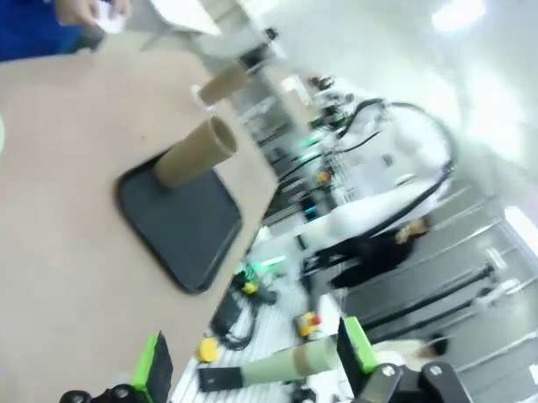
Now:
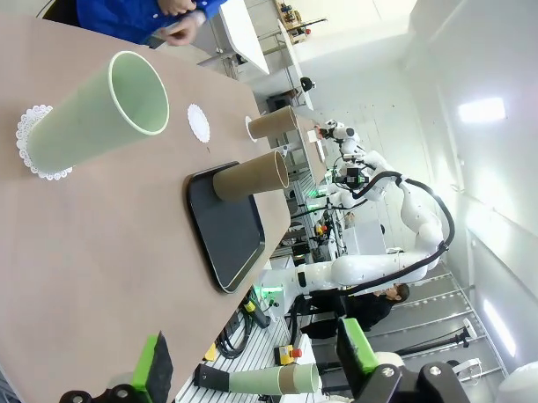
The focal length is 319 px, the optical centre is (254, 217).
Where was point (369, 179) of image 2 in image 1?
[348, 113]
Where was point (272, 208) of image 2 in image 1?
[249, 174]
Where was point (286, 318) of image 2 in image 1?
[302, 281]
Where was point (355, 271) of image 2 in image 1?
[356, 220]
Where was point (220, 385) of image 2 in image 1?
[233, 383]
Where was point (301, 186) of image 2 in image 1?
[292, 138]
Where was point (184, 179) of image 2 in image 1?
[113, 183]
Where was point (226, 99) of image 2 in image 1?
[160, 75]
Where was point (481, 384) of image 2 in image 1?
[523, 298]
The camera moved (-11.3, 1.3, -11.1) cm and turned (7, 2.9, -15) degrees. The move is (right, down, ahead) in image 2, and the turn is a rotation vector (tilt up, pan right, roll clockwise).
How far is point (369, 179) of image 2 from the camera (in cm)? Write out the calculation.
Match in image 1: (348, 113)
Lens distortion: too large to triangulate
Depth: about 126.1 cm
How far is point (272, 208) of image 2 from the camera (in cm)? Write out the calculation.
Match in image 1: (249, 174)
Lens distortion: small
Corrected for the turn = (249, 174) rotated by (-7, -2.9, 15) degrees = (239, 211)
Disparity in x = 239 - 272 = -33 px
Pixels from centre = 239 - 254 = -15 px
Depth = (focal length * move right - pixels from centre * move ahead) / disparity = (319 * (-11.3) - (-15) * (-11.1)) / (-33) = (-3604.7 - 166.5) / (-33) = -3771.2 / (-33) = 114.3 cm
